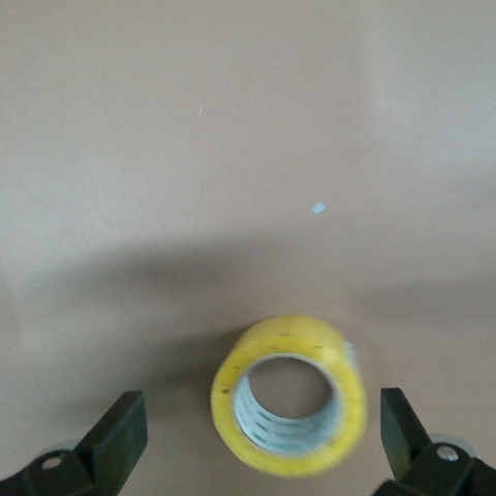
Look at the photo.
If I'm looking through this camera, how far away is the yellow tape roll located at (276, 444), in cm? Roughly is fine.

31cm

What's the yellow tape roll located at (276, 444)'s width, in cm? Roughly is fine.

11cm

